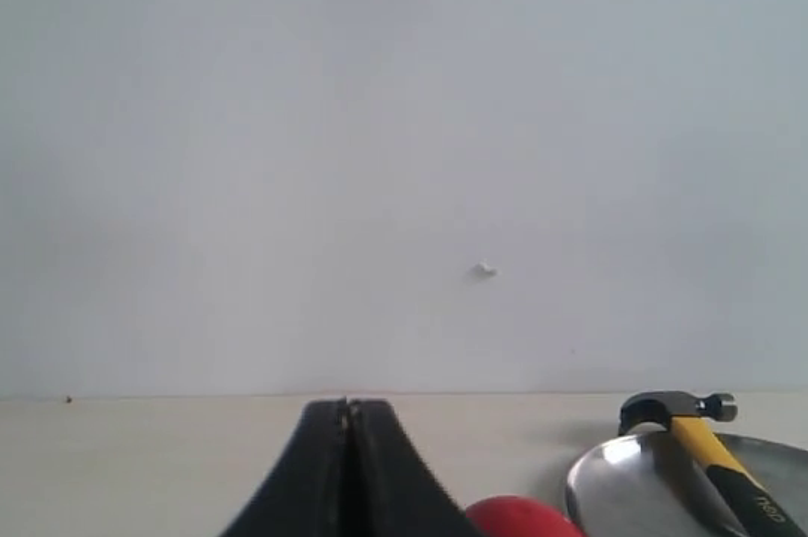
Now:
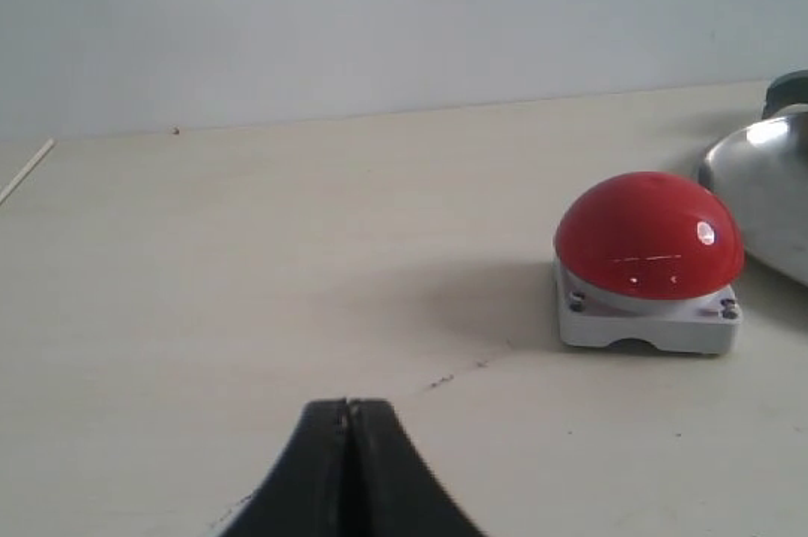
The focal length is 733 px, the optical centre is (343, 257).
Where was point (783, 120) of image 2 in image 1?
[635, 438]
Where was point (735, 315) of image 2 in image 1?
out of view
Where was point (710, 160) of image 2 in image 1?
[572, 477]
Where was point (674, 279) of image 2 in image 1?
out of view
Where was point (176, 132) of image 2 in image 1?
[69, 400]
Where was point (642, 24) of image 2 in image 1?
[513, 336]
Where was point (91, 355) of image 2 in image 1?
out of view
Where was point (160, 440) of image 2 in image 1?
out of view
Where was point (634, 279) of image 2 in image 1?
out of view
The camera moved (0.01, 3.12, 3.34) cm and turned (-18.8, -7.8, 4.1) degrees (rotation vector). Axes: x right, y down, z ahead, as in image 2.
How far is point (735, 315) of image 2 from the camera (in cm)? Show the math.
Same point in image 1: out of view, so can't triangulate
Estimated depth ≈ 35.9 cm
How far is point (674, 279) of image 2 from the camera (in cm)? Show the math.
Same point in image 1: out of view, so can't triangulate
Estimated depth ≈ 33.8 cm
